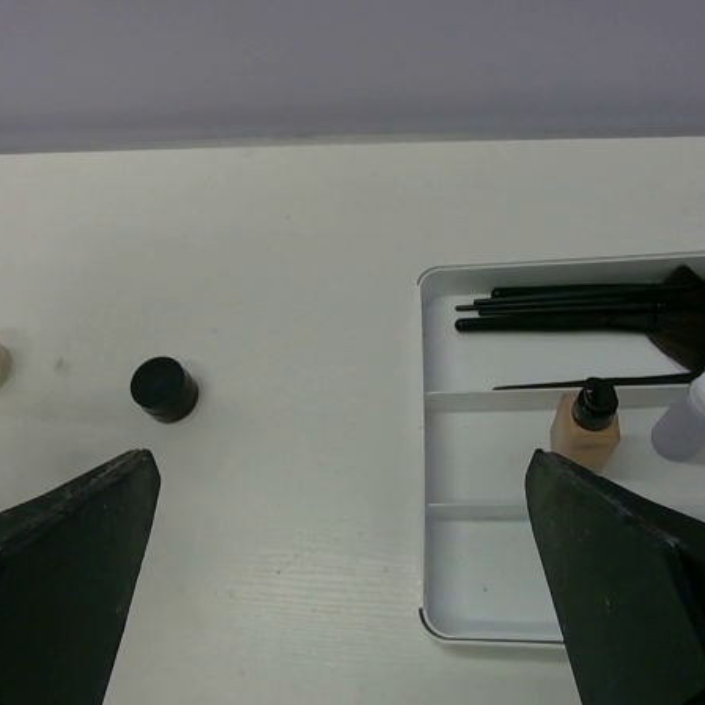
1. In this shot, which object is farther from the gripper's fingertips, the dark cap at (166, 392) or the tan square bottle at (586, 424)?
the dark cap
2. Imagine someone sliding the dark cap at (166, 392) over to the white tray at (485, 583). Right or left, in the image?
right
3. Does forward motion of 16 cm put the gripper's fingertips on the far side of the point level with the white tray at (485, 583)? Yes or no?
yes
